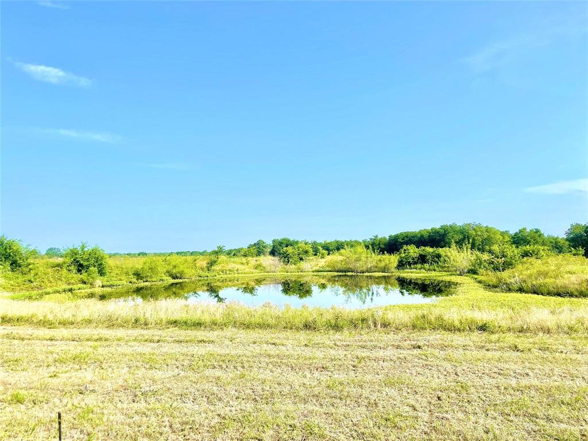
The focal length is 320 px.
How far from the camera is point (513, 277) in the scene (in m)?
22.4

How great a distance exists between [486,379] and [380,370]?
189 cm

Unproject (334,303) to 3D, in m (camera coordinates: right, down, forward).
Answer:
(2.36, 4.83, 18.75)

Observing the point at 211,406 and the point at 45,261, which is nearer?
the point at 211,406

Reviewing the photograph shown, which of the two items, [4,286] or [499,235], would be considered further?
[499,235]

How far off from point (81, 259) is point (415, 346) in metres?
31.9

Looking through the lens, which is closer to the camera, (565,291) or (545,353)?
(545,353)

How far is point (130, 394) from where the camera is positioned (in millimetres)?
5613

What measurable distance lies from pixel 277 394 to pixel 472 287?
21420 mm

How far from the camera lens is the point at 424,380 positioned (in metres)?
5.93

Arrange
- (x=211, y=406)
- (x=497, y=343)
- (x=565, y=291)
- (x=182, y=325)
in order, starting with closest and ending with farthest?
1. (x=211, y=406)
2. (x=497, y=343)
3. (x=182, y=325)
4. (x=565, y=291)

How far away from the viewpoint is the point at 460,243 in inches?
2574

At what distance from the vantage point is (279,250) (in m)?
78.2

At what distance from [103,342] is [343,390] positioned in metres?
6.84

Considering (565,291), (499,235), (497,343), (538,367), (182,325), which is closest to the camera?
(538,367)

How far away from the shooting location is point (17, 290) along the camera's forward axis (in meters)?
23.7

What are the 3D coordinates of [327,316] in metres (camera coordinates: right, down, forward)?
(1.07, 3.07, 10.30)

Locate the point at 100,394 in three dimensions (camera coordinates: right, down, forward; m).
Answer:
(-3.36, 3.02, 5.61)

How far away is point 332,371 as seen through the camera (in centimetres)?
641

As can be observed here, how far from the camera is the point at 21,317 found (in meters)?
11.7

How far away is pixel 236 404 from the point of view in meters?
5.16

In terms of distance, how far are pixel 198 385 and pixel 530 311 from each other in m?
10.6

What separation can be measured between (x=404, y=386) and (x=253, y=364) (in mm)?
3027
